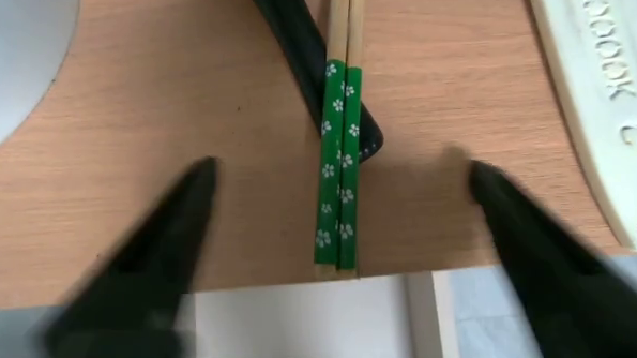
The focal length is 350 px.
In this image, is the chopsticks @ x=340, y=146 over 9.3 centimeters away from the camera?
yes
